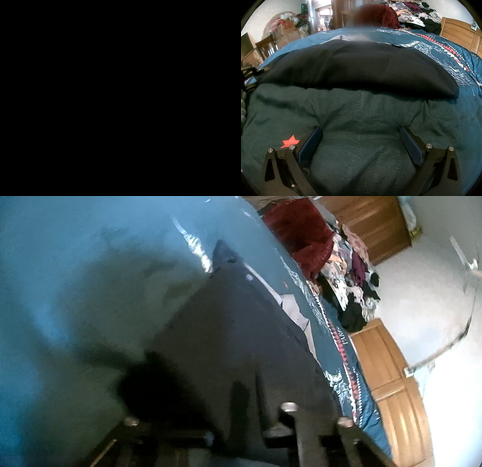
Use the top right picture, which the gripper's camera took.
> the point at (373, 130) vs the point at (302, 82), which is further away
the point at (302, 82)
> Report the point-to-point distance between the point at (433, 101) and the point at (302, 82).
219 millimeters
> Which one is closer to the lens, the point at (297, 45) or the point at (355, 145), in this image?
the point at (355, 145)
> depth from camera for the point at (433, 101)
109 millimeters
